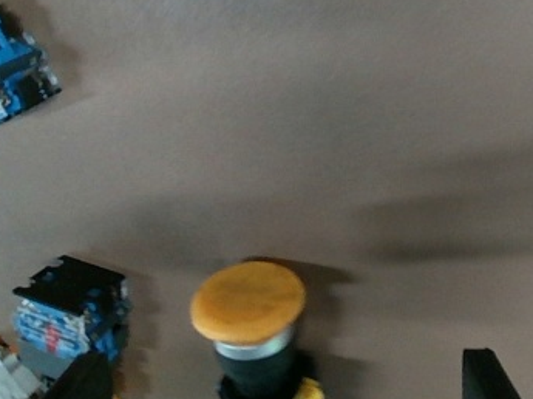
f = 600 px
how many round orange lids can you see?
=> There is one round orange lid.
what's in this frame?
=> A blurry wrist-camera view of a greyish-tan surface with a few objects on it, including a dark container with a round top and some blue-and-black blocky items.
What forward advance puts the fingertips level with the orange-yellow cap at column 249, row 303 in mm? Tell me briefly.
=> 35 mm in the pointing direction.
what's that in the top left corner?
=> It's a blue and black blocky object, partly cut off by the frame edge.
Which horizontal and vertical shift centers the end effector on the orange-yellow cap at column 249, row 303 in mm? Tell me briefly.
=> Jog 14 mm to the left and 3 mm up.
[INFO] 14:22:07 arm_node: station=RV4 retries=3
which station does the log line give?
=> The station is RV4.
